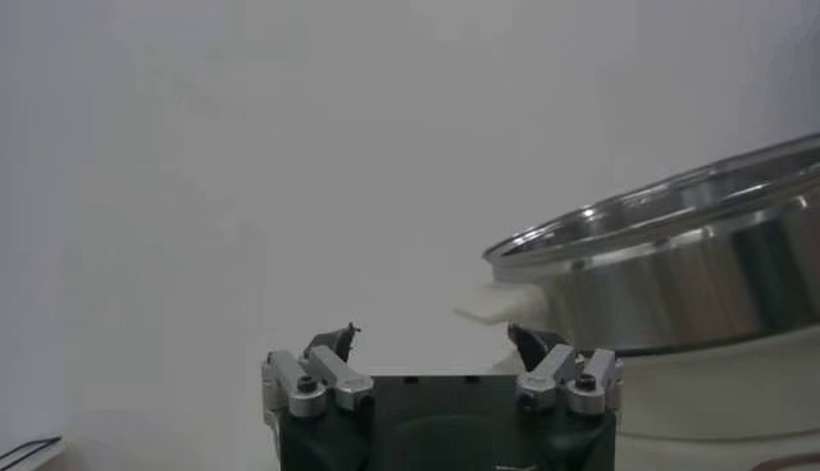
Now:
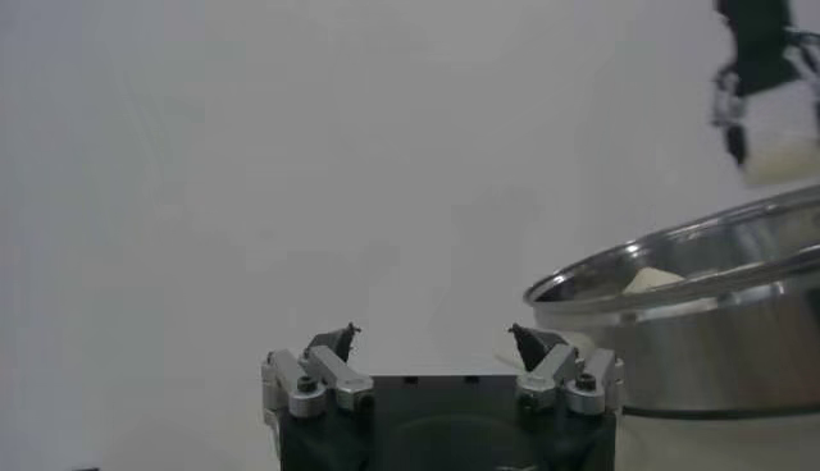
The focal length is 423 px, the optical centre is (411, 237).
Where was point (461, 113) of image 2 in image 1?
[427, 82]
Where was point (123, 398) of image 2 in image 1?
[83, 371]
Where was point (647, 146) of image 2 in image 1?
[606, 118]
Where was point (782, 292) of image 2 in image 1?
[711, 235]
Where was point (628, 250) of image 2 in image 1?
[585, 214]
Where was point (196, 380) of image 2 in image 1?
[160, 351]
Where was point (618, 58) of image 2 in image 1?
[580, 31]
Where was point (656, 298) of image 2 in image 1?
[601, 245]
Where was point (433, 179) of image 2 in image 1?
[399, 148]
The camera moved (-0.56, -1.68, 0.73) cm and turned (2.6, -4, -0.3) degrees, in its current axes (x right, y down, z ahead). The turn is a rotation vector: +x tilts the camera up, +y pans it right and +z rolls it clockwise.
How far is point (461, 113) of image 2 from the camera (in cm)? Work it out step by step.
Same point in image 1: (427, 82)
Lens distortion: small
With the camera's turn undone = (427, 82) rotated by (-2.6, 4, 0.3) degrees = (457, 103)
Parallax in y = 103 - 113 = -10 px
Pixels from centre = 103 - 237 = -134 px
Depth = (focal length × move down - pixels from centre × move ahead) / parallax = (423 × (-1.68) - (-134) × 0.73) / (-10) = (-710.64 - (-97.82)) / (-10) = -612.82 / (-10) = 61.3 cm
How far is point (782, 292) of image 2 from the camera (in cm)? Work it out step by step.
Same point in image 1: (711, 235)
Lens distortion: small
With the camera's turn undone = (711, 235) rotated by (-2.6, 4, 0.3) degrees = (758, 256)
Parallax in y = 256 - 292 = -36 px
Pixels from centre = 256 - 237 = 19 px
Depth = (focal length × move down - pixels from centre × move ahead) / parallax = (423 × (-1.68) - 19 × 0.73) / (-36) = (-710.64 - 13.87) / (-36) = -724.51 / (-36) = 20.1 cm
